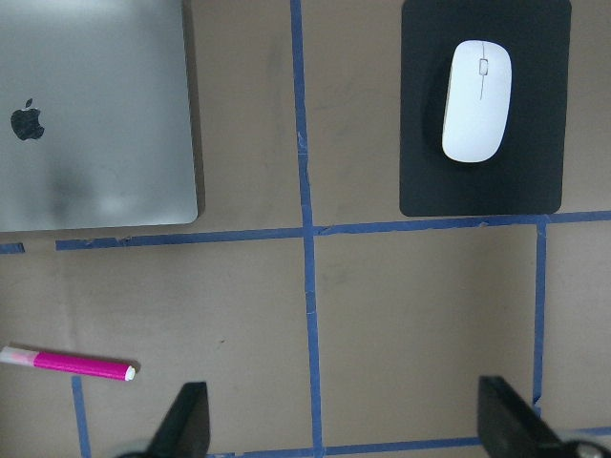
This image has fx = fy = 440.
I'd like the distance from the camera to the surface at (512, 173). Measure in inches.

about 17.4 inches

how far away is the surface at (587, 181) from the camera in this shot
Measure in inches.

about 17.6 inches

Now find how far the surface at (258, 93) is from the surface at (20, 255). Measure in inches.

about 11.3 inches

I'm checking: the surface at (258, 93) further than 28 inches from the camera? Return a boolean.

false

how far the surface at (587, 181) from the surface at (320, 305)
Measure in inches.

about 11.8 inches

